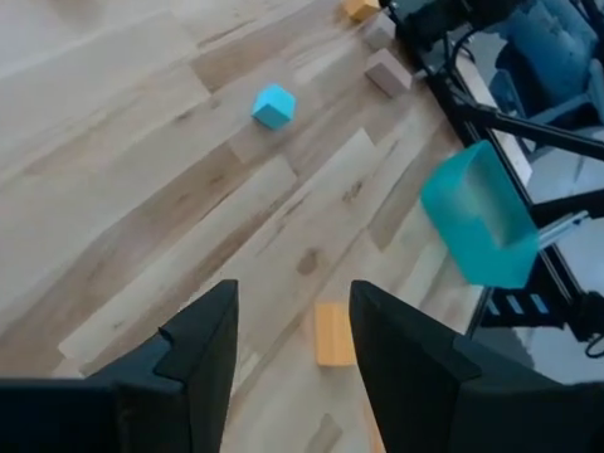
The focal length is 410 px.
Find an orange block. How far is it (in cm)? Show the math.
Position in the image: (334, 334)
Opposite edges: (335, 302), (335, 366)
Size in pixels = 366 − 302 = 64 px
True size ≈ 6.5 cm
Depth = focal length × true size ÷ size in pixels = 410 × 6.5 ÷ 64 = 41.6 cm
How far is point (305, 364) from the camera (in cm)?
40.5
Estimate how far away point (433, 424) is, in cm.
6.7
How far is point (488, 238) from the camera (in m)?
0.535
